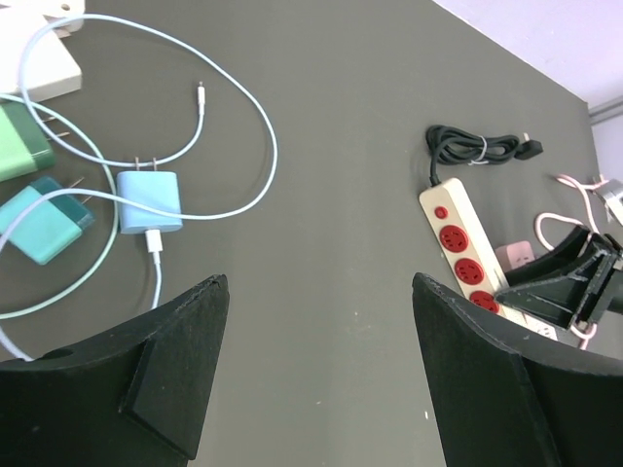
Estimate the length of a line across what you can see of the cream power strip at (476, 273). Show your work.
True size ≈ 5.5 cm
Edge pixels: (459, 284), (497, 260)
Apparent size = √((497 - 459)² + (284 - 260)²) = 45 px
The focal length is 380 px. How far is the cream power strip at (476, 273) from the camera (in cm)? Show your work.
Depth = focal length × true size / apparent size = 380 × 5.5 / 45 = 46.4 cm
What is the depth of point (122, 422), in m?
0.073
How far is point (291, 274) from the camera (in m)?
0.357
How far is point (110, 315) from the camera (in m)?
0.272
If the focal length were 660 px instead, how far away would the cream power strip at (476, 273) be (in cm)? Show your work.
Depth = focal length × true size / apparent size = 660 × 5.5 / 45 = 80.7 cm
